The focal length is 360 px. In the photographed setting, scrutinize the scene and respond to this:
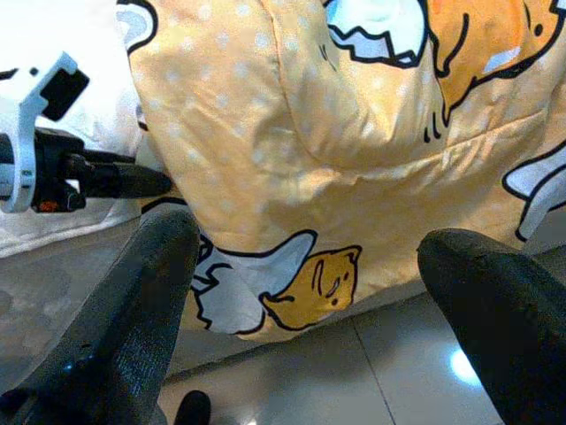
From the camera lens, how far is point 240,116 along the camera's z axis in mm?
286

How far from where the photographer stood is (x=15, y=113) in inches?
8.73

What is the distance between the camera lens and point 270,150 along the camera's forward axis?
30.1 cm

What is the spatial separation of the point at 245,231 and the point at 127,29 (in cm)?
19.8

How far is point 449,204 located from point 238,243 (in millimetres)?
253

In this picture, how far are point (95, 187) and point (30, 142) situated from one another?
2.00 inches

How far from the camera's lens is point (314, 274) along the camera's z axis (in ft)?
1.357

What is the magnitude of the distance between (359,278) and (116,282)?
425mm

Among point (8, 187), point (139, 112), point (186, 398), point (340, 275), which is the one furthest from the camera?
point (186, 398)

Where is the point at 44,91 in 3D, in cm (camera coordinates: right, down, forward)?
(-15.5, -7.7, 22.8)

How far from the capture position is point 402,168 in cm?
35.6

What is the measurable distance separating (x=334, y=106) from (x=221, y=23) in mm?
111

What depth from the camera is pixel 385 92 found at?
12.76 inches

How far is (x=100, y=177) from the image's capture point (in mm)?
269

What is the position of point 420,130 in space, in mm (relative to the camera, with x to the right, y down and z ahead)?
(128, -76, 336)

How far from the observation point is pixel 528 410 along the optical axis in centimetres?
6.7

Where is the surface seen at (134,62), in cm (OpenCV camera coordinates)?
(-12.4, -12.4, 29.3)

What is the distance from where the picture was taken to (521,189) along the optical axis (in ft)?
1.334

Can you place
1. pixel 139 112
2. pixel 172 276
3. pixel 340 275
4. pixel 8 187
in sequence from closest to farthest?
1. pixel 172 276
2. pixel 8 187
3. pixel 139 112
4. pixel 340 275

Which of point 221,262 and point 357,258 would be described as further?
point 357,258

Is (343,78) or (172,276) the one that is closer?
(172,276)

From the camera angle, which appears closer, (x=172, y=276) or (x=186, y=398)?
(x=172, y=276)

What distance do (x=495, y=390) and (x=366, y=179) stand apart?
0.935ft
